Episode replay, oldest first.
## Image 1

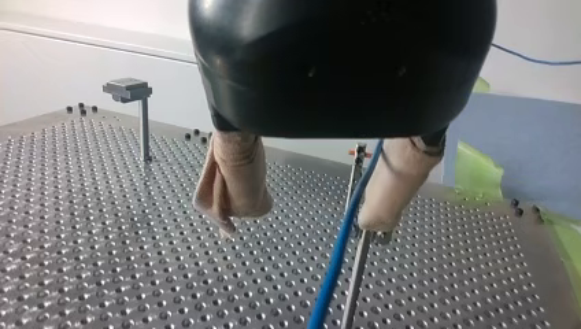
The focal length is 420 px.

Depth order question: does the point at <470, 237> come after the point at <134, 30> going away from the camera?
No
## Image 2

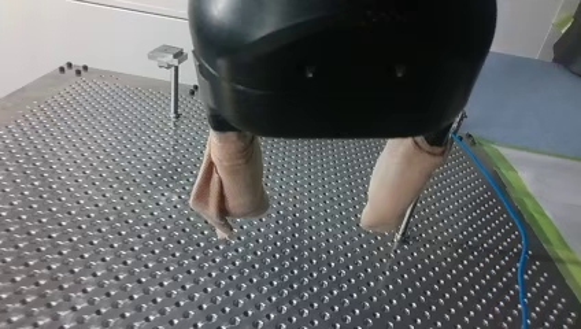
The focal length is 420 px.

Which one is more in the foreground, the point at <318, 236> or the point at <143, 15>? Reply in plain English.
When the point at <318, 236> and the point at <143, 15> are compared by distance to the camera, the closer is the point at <318, 236>.
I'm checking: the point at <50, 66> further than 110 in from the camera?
No
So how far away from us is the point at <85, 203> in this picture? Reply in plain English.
The distance between the camera and the point at <85, 203> comes out to 18.6 in.
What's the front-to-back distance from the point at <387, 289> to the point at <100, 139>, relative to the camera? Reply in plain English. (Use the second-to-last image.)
Seen from the camera, the point at <100, 139> lies further off than the point at <387, 289> by about 9.8 in.
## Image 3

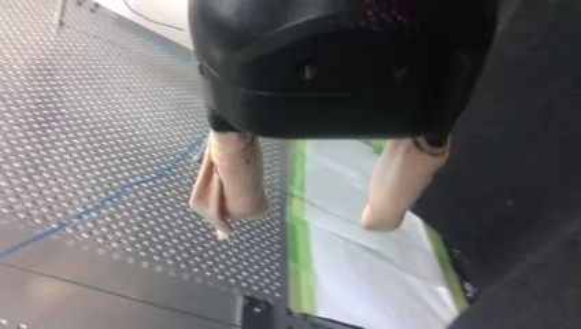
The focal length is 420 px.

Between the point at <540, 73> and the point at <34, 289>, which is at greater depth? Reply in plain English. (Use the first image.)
When the point at <540, 73> and the point at <34, 289> are compared by camera distance, the farther is the point at <540, 73>.
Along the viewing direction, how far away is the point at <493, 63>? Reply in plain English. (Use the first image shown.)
The point at <493, 63> appears at a camera distance of 43.7 in.
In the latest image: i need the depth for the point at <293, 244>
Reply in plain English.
The point at <293, 244> appears at a camera distance of 31.5 in.
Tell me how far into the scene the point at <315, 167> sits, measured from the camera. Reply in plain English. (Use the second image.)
From the look of it, the point at <315, 167> is 24.7 in from the camera.
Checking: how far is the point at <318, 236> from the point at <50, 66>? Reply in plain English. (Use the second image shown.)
From the point at <318, 236> to the point at <50, 66> it is 45.0 in.
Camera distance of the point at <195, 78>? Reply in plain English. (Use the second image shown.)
Measured from the camera, the point at <195, 78> is 49.5 in away.
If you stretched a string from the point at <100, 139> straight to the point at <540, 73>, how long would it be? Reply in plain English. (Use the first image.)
The straight-line distance between the point at <100, 139> and the point at <540, 73> is 41.6 in.
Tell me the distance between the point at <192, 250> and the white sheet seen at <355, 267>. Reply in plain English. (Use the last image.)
The distance from the point at <192, 250> to the white sheet seen at <355, 267> is 13.7 in.
